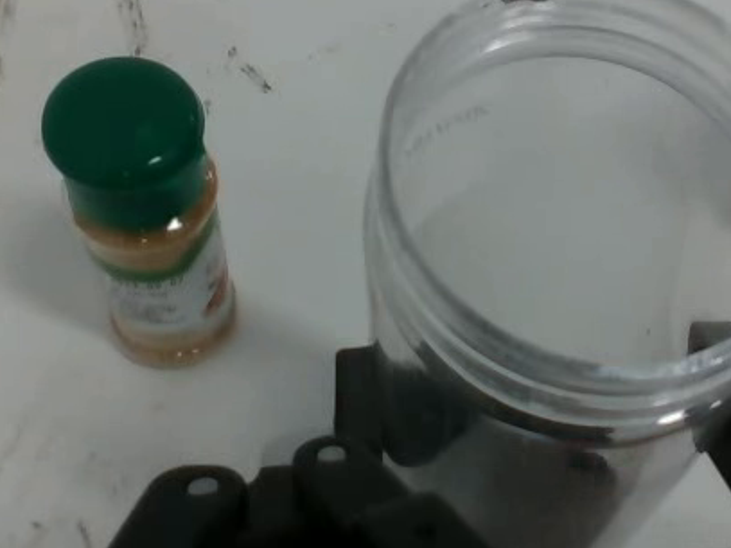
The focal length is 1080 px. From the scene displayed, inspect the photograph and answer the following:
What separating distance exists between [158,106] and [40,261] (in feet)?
0.372

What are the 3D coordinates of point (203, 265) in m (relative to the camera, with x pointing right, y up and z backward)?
(-0.043, 0.002, -0.287)

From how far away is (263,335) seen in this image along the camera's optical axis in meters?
0.332

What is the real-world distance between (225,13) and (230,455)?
169 mm

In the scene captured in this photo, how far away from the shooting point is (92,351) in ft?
1.074

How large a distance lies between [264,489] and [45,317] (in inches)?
7.99

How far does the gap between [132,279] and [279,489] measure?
0.141 meters

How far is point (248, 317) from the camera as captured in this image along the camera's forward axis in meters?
0.335

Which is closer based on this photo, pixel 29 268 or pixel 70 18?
pixel 29 268

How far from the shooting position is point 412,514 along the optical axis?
0.119m

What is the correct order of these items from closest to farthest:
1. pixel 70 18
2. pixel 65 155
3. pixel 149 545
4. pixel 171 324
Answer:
pixel 149 545, pixel 65 155, pixel 171 324, pixel 70 18

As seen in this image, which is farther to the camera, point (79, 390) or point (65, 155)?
point (79, 390)

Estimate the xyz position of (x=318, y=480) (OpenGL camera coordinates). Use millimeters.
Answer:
(-6, -26, -139)

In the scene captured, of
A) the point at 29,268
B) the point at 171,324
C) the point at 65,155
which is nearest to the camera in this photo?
the point at 65,155

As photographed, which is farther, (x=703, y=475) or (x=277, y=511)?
(x=703, y=475)

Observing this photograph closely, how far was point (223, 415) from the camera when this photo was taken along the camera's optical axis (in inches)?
12.54

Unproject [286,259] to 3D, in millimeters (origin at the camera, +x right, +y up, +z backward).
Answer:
(-25, 5, -345)

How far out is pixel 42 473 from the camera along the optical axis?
308 millimetres

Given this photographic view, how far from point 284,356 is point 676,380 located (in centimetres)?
18.9

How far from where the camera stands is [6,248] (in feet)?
1.129

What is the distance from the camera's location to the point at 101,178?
241 millimetres

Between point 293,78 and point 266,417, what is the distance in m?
0.128

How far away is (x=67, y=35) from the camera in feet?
1.271
